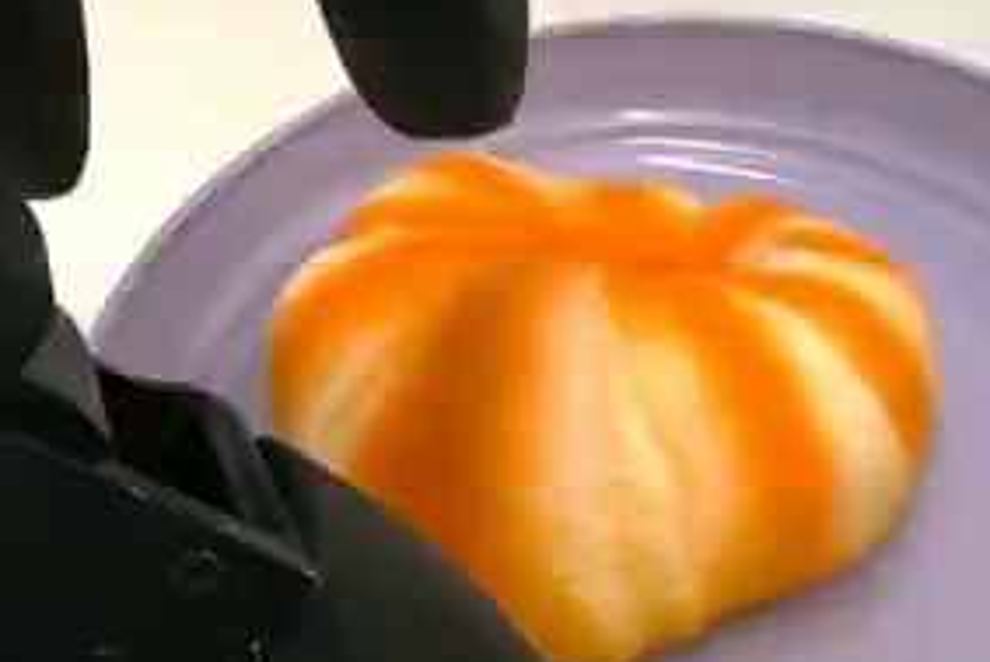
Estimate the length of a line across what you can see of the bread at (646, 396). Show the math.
True size ≈ 9.5 cm
Opposite edges: (389, 179), (846, 566)
Size in the image = √((846 − 389)² + (566 − 179)²) = 599 px
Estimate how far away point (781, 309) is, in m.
0.205
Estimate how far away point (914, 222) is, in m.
0.260
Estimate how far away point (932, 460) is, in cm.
22.9
